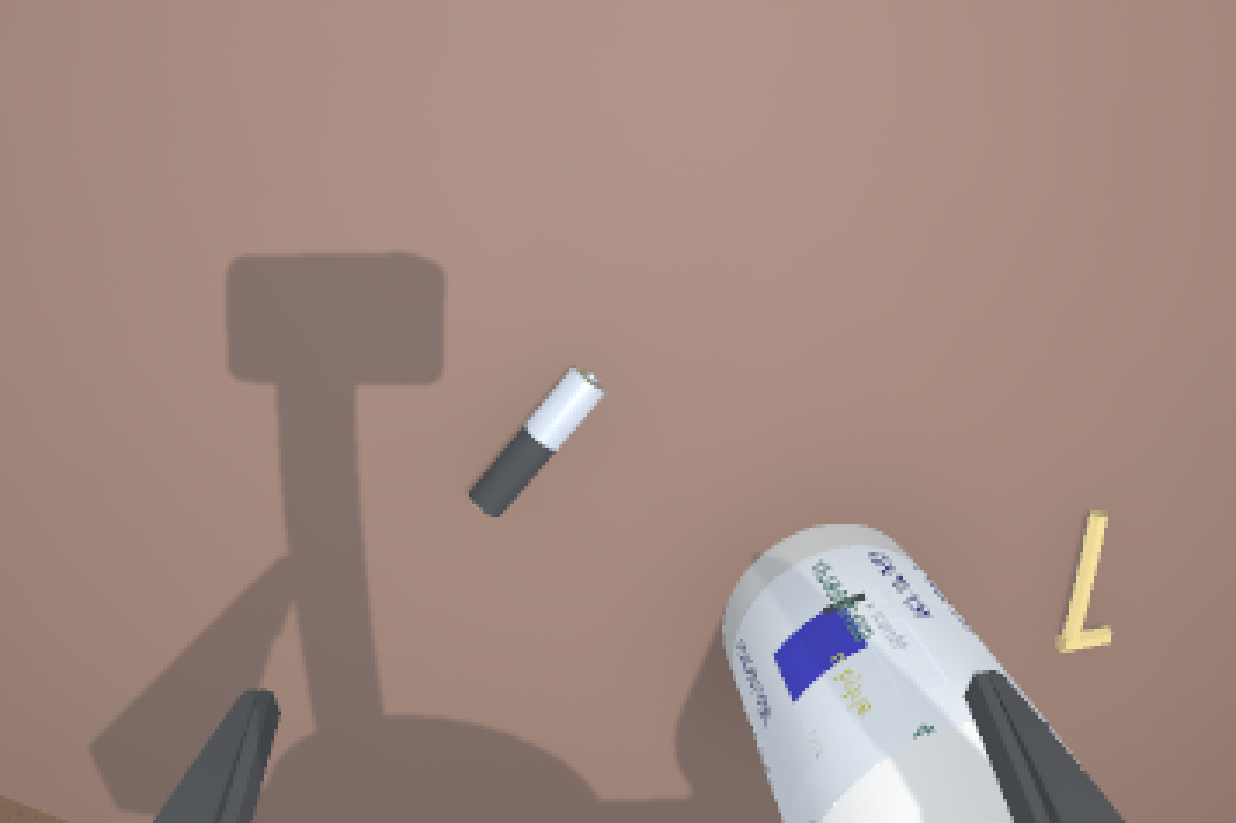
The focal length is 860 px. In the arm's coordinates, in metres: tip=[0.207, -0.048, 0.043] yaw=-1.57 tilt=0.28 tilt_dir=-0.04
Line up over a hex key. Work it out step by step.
Hex key: pixel (1081, 592)
Spot straight below the gripper: (593, 460)
Gap right in the image ≈ 0.160 m
Gap up in the image ≈ -0.049 m
Image right, in the arm's axes = (cos(yaw), sin(yaw)) = (cos(-1.57), sin(-1.57)) = (0.001, -1.000)
Image up, in the arm's axes = (-sin(yaw), cos(yaw)) = (1.000, 0.001)
Move = gap right · image right + gap up · image up = 0.160 · (0.001, -1.000) + (-0.049) · (1.000, 0.001) = (-0.049, -0.160) m
Goal = tip + move = (0.207, -0.048) + (-0.049, -0.160) = (0.158, -0.208) m
Length of the move = √((-0.049)² + (-0.160)²) = 0.167 m
Lined up before moving (within 0.02 m)? 0.167 ≥ 0.02, so no
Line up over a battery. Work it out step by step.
Battery: pixel (536, 442)
Spot straight below the gripper: (593, 460)
Gap right in the image ≈ -0.015 m
Gap up in the image ≈ 0.009 m
Image right, in the arm's axes = (cos(yaw), sin(yaw)) = (cos(-1.57), sin(-1.57)) = (0.001, -1.000)
Image up, in the arm's axes = (-sin(yaw), cos(yaw)) = (1.000, 0.001)
Move = gap right · image right + gap up · image up = -0.015 · (0.001, -1.000) + 0.009 · (1.000, 0.001) = (0.009, 0.015) m
Goal = tip + move = (0.207, -0.048) + (0.009, 0.015) = (0.216, -0.033) m
Length of the move = √(0.009² + 0.015²) = 0.017 m
Lined up before moving (within 0.02 m)? 0.017 < 0.02, so yes
